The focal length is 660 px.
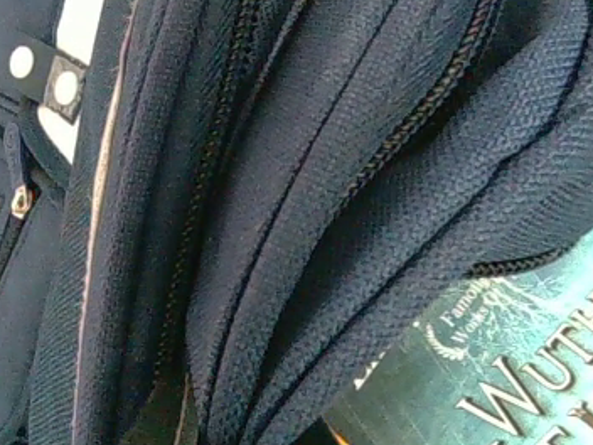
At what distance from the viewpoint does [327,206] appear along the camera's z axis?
83 millimetres

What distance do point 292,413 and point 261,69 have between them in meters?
0.05

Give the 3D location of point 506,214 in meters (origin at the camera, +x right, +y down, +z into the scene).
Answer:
(0.026, -0.001, 0.084)

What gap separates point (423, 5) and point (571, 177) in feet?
0.10

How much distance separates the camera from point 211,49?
9.2 centimetres

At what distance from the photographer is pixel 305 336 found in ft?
0.26

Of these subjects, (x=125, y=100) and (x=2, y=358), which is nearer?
(x=125, y=100)

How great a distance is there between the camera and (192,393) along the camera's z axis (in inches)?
3.19

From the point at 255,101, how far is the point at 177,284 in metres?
0.03

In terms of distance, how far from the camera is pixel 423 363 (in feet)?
0.47

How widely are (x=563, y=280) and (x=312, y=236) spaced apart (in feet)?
0.23

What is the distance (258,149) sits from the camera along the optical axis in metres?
0.09

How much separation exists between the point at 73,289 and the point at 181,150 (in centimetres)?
2.7

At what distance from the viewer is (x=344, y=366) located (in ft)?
0.26

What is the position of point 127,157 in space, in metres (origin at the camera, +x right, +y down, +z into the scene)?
(-0.024, -0.009, 0.091)

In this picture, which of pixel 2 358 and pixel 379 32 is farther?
pixel 2 358

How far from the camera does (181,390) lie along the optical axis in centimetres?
8.3

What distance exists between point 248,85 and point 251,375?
42mm

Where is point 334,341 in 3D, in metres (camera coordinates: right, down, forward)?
(0.004, 0.014, 0.081)

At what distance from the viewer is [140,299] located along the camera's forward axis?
94mm
